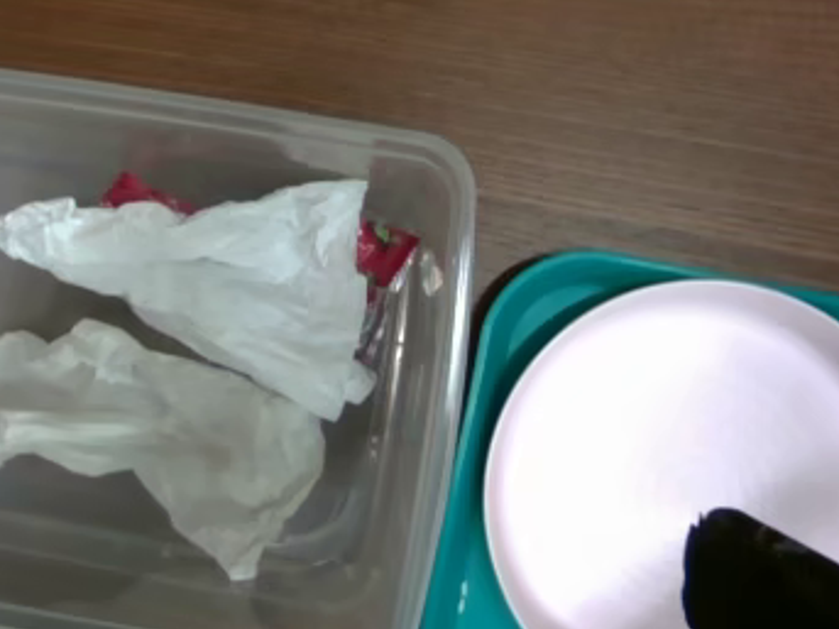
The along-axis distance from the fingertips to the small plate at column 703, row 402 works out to 8.3 inches.
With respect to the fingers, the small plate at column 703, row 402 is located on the right.
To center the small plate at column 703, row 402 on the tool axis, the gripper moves 6.7 inches to the right and 5.3 inches down.
